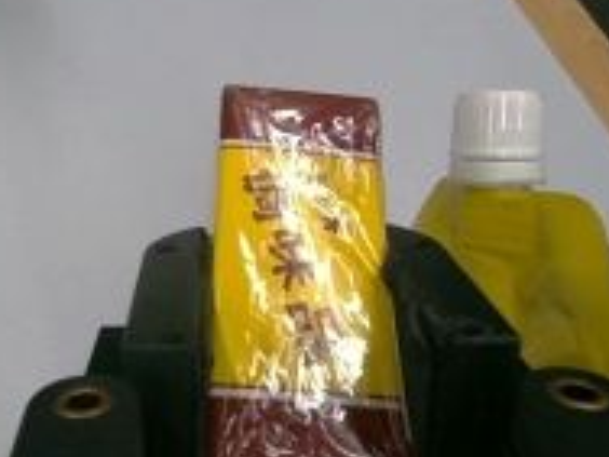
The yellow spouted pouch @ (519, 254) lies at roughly 6.1 in from the camera.
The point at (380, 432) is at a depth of 3.3 in.
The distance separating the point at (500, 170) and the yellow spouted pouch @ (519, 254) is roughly 0.7 in.
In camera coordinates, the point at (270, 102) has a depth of 4.7 in.
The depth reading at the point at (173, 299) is 3.3 in.
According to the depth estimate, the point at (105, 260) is 13.0 in from the camera.
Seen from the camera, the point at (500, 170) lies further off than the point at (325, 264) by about 2.4 in.
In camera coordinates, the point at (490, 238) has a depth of 6.3 in.
